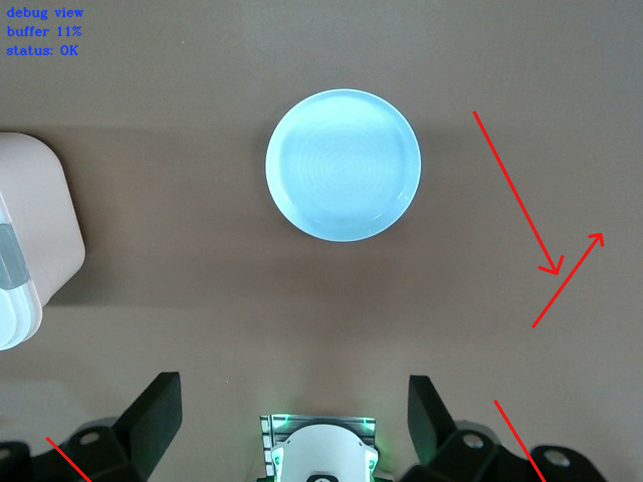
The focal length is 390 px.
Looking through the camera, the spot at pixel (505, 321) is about 56.7 centimetres away.
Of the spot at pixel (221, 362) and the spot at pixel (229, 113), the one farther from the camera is the spot at pixel (221, 362).
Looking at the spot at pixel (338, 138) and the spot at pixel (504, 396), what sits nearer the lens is the spot at pixel (338, 138).
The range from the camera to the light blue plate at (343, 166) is 47.6 centimetres.
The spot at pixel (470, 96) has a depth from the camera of 44.1 centimetres.
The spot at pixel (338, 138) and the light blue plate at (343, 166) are 3.3 centimetres apart.
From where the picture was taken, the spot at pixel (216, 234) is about 52.4 centimetres away.
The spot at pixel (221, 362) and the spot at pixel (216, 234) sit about 22.5 centimetres from each other.
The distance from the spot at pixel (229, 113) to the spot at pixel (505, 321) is 47.6 centimetres.
